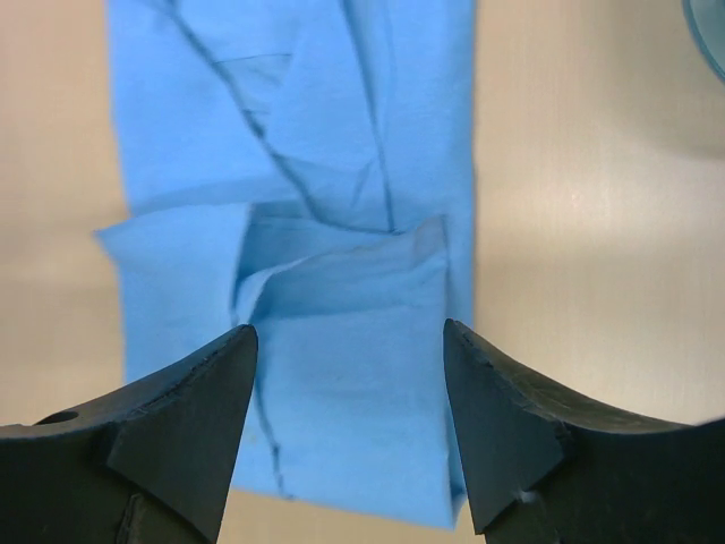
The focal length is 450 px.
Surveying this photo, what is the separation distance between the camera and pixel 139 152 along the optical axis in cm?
33.4

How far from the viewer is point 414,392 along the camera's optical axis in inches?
10.84

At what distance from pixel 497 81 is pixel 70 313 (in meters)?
0.40

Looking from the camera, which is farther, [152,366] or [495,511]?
[152,366]

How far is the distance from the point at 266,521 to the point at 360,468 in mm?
133

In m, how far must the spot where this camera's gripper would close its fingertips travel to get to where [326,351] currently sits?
0.15

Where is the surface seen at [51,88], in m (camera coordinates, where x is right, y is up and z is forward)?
(-0.261, 0.155, 0.368)

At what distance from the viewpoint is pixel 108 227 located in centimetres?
33.4

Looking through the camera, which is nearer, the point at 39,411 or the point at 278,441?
the point at 278,441

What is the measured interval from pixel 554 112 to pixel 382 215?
4.75 inches

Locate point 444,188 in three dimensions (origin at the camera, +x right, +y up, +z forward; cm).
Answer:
(5.0, 5.4, 28.2)

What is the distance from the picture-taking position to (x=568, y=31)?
25.6cm

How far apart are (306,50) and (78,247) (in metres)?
0.26

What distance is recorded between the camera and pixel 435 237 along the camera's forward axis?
11.27 inches

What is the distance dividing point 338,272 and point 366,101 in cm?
11.2

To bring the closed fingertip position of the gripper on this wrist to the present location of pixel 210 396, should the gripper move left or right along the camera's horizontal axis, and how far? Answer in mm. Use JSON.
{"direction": "left", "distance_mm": 31}

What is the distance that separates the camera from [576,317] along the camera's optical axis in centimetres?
27.5

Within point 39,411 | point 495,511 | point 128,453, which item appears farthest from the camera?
point 39,411

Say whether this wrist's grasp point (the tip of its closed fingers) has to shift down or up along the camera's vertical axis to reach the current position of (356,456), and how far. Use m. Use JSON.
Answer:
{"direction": "down", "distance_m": 0.097}

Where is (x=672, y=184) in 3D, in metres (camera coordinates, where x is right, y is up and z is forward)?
(0.175, 0.052, 0.251)

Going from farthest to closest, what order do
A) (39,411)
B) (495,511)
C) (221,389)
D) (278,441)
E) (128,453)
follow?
(39,411), (278,441), (221,389), (495,511), (128,453)

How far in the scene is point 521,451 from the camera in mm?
75

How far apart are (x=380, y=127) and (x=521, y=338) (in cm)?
16.2

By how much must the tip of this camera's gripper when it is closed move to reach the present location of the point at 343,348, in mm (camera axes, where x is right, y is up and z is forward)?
(-8, -28, 141)

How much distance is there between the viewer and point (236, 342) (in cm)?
12.5

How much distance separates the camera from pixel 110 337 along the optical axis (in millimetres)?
386

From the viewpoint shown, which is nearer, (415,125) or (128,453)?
(128,453)
